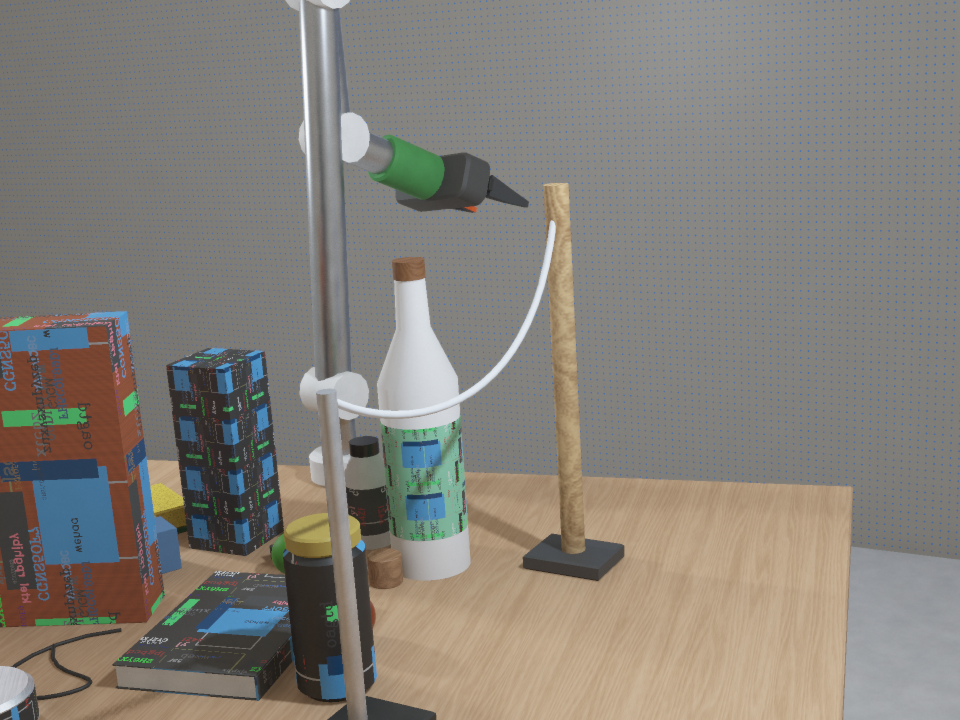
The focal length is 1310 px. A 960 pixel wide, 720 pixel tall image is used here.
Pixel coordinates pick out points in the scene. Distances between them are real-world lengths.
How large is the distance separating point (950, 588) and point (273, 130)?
227.9 centimetres

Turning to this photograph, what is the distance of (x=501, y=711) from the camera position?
99.4 cm

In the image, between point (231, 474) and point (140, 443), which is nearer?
point (140, 443)

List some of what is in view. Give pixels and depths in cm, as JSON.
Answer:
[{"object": "cylinder", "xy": [385, 568], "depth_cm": 121.8}, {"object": "box", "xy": [226, 450], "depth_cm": 129.8}]

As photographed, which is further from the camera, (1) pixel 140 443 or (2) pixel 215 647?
(1) pixel 140 443

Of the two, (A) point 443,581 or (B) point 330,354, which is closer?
(A) point 443,581

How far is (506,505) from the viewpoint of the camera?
1.42 meters

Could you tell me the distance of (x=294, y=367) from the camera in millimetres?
4110

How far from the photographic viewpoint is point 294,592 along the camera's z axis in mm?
1005

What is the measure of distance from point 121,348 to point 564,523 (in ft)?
1.43

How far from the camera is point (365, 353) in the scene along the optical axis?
13.031ft

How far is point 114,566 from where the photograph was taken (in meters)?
1.17

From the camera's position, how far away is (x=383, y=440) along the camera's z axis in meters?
1.23

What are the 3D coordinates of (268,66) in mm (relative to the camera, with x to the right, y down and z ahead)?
(-626, -869, 3871)

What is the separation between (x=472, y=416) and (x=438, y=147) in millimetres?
790

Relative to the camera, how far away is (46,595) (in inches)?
46.64

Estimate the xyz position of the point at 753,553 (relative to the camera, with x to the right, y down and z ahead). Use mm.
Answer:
(262, 185, 1250)

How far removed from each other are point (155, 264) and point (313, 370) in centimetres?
290.5
